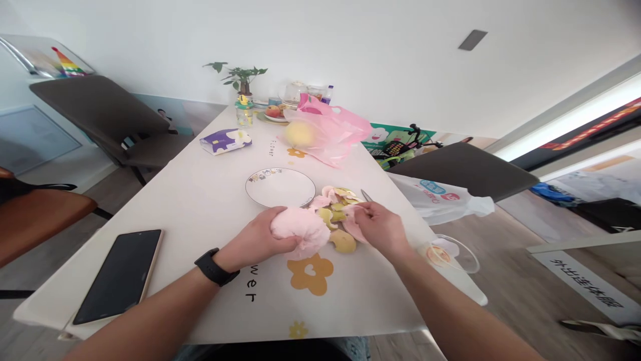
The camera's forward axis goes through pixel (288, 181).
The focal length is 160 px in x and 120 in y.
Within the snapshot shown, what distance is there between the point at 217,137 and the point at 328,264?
25.03 inches

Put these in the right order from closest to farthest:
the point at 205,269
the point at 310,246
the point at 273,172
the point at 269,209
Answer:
the point at 205,269 → the point at 310,246 → the point at 269,209 → the point at 273,172

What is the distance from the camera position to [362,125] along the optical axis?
508 millimetres

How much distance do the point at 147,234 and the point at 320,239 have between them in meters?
0.360

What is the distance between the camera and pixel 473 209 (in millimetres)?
567

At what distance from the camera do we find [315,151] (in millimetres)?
636

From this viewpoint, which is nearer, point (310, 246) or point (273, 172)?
point (310, 246)

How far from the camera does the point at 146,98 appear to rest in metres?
1.253

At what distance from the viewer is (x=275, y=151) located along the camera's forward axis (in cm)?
68.4

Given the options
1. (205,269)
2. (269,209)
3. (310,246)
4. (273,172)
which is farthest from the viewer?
(273,172)

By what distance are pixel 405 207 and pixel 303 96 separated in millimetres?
730

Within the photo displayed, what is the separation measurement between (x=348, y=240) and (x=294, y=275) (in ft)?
0.517

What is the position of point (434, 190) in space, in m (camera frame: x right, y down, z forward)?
(0.686, 0.059, 0.730)

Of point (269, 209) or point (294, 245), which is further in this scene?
point (269, 209)

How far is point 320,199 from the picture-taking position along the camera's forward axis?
439 millimetres

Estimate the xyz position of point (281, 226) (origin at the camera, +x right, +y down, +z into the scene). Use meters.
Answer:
(-0.012, 0.110, 0.281)

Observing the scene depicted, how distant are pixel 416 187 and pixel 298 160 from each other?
610 mm

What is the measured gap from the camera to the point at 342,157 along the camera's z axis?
600mm

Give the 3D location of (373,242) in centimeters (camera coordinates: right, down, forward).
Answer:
(13.6, 12.9, 24.7)

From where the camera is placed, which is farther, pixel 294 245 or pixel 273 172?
pixel 273 172

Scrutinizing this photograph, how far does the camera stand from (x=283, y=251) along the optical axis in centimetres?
24.7

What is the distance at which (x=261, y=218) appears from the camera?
29.5 cm

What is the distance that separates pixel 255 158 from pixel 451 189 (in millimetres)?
864
